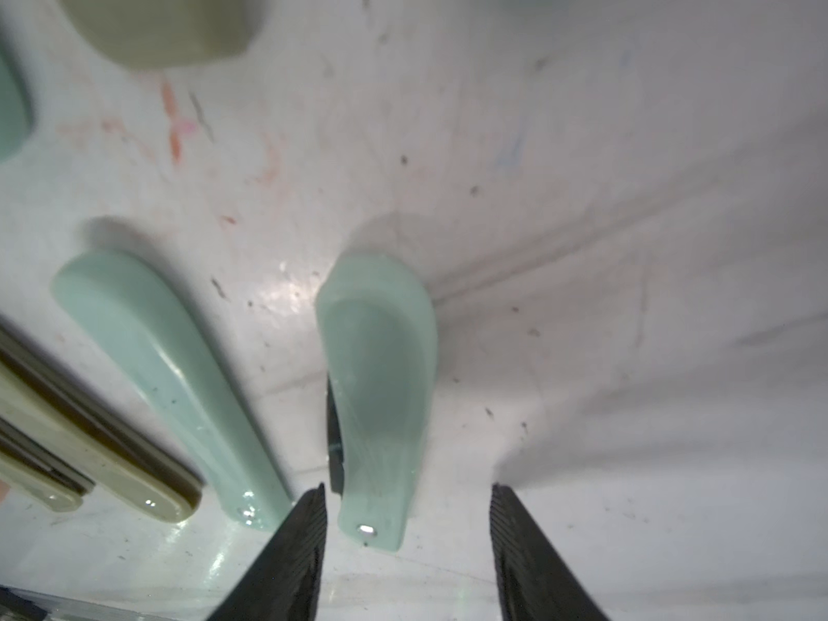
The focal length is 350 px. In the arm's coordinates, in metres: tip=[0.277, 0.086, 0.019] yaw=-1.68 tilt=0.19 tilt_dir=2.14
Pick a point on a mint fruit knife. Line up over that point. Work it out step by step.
Mint fruit knife: pixel (111, 292)
Going straight down, the gripper lands at: (408, 501)
Offset right in the image ≈ -0.061 m
Offset up in the image ≈ 0.059 m
Image right, in the arm's axes = (cos(yaw), sin(yaw)) = (cos(-1.68), sin(-1.68)) = (-0.109, -0.994)
Image up, in the arm's axes = (-sin(yaw), cos(yaw)) = (0.994, -0.109)
Move = offset right × image right + offset up × image up = -0.061 × (-0.109, -0.994) + 0.059 × (0.994, -0.109) = (0.065, 0.054) m
Target = tip + move = (0.277, 0.086) + (0.065, 0.054) = (0.342, 0.140) m
Distance to move = √(0.065² + 0.054²) = 0.085 m
Lined up already (within 0.02 m)? 0.085 ≥ 0.02, so no
